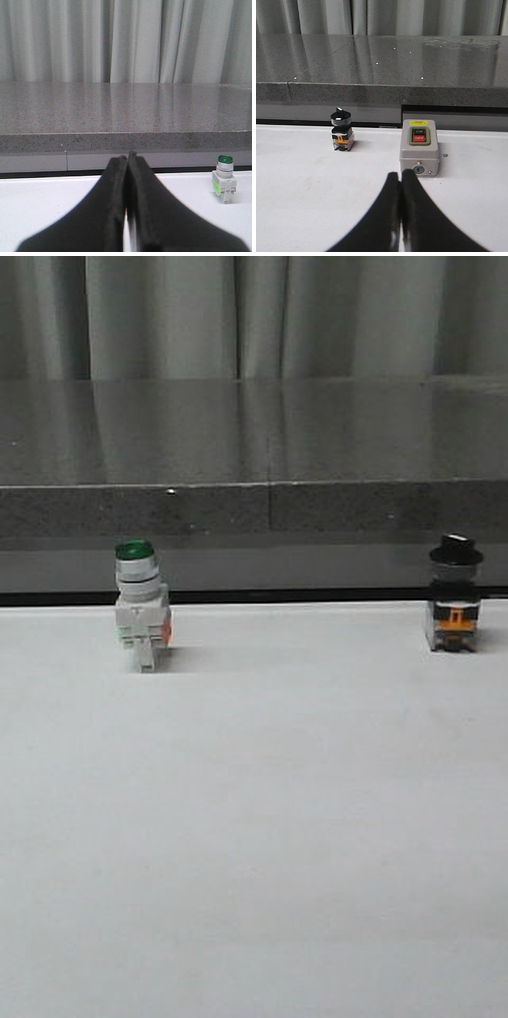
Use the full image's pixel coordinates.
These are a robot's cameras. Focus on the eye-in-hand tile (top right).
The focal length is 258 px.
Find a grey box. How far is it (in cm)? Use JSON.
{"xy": [420, 147], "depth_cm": 38.2}
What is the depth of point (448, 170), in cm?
41.2
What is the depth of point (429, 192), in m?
0.369
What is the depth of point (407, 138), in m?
0.407
